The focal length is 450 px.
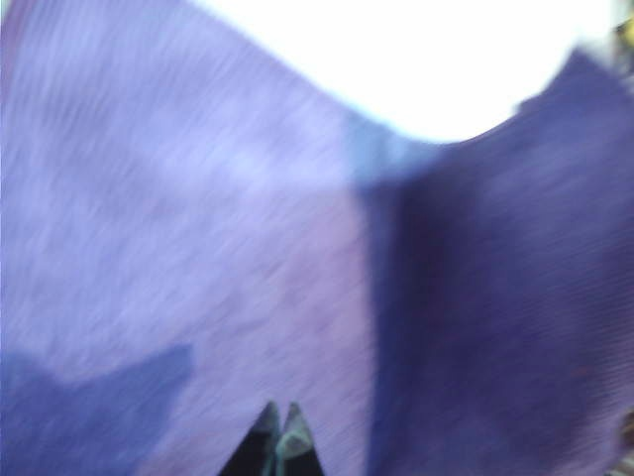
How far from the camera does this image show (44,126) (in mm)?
108

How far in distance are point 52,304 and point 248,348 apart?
61 mm

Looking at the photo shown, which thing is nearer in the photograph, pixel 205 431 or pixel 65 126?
pixel 65 126

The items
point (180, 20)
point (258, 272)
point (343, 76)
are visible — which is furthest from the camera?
point (343, 76)

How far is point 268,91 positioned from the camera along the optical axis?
15.9 cm

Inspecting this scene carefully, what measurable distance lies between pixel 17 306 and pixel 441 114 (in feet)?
0.73

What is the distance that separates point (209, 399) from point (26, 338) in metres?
0.06

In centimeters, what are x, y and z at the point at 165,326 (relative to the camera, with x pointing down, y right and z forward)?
(2.5, -4.6, 13.0)

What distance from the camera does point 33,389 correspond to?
10.8 cm

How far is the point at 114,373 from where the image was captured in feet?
0.40

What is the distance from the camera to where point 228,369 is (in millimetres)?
146

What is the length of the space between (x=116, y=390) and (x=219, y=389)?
32 mm

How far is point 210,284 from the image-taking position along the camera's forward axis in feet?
0.46

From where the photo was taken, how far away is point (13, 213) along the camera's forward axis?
10.5 cm

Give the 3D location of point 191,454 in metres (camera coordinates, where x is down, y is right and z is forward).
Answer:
(0.066, -0.041, 0.139)

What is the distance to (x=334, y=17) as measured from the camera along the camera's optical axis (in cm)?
18.4

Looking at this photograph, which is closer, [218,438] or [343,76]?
[218,438]

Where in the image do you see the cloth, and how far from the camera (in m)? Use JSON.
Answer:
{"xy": [198, 247], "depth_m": 0.137}
